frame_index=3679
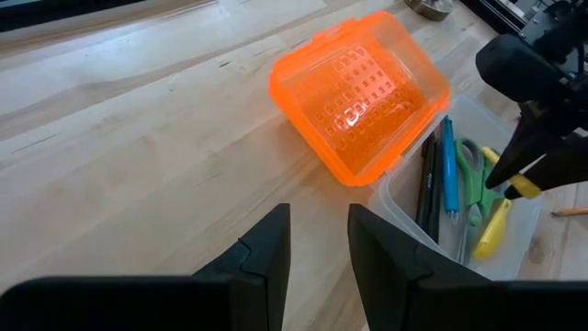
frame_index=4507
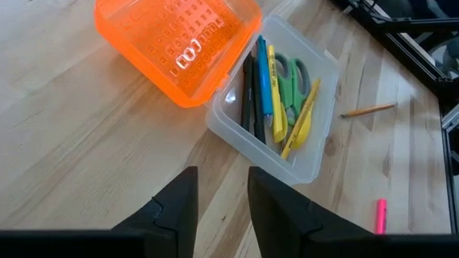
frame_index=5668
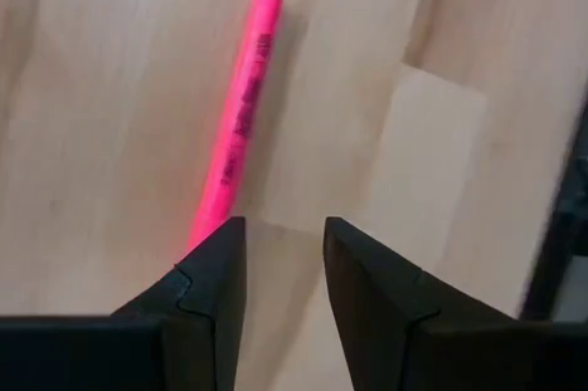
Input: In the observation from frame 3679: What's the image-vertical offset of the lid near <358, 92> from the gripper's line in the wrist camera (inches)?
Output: 0.9 in up
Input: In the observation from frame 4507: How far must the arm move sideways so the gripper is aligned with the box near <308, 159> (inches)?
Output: 4.4 in right
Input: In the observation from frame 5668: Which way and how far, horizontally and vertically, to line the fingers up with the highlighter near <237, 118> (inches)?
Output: 0.6 in left; 1.0 in up
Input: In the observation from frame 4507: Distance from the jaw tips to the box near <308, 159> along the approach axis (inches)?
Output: approx. 7.0 in
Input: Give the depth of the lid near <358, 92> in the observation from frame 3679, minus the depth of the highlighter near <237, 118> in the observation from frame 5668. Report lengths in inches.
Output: 8.0 in
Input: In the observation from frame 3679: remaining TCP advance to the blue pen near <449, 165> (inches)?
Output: approx. 8.0 in
